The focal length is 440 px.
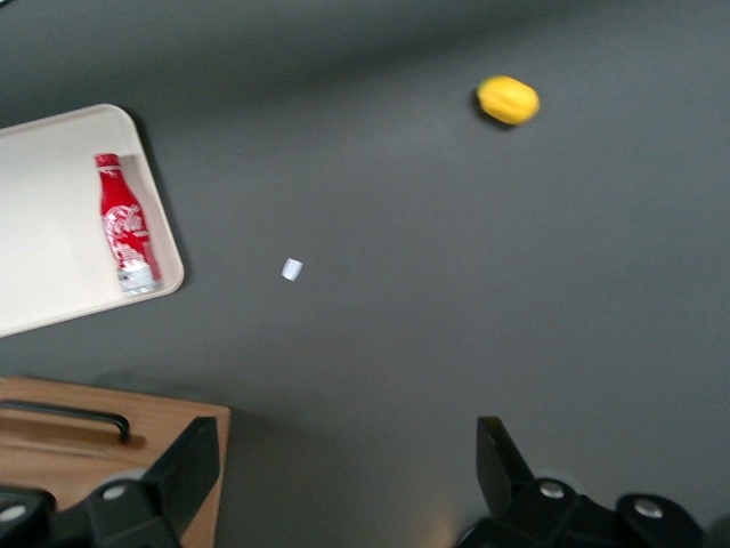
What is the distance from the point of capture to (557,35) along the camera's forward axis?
1.986 ft

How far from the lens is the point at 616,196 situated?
64.2 centimetres

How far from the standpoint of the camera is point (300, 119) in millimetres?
604

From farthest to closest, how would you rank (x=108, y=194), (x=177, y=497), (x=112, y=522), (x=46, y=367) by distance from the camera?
(x=46, y=367) > (x=108, y=194) > (x=177, y=497) > (x=112, y=522)

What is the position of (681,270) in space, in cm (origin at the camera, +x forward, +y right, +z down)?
(66.5, 47.5, -0.7)

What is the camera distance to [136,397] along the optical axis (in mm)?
630

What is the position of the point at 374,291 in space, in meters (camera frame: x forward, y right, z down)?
(0.644, 0.007, 0.025)

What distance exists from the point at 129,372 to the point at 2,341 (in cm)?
18.3

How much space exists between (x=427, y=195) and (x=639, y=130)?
322 mm

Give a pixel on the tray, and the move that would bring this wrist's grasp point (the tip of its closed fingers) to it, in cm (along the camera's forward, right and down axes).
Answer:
(57, 228), offset (45.3, -42.7, -11.7)

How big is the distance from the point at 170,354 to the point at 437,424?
1.359 feet

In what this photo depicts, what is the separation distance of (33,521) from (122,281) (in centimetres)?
56.7

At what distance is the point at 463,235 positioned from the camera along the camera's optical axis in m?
0.639

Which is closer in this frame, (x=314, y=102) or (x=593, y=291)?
(x=314, y=102)

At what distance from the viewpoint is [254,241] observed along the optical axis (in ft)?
2.045

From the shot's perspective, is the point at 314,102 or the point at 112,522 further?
the point at 314,102

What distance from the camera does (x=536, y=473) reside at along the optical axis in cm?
70.1

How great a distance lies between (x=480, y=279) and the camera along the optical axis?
2.132ft
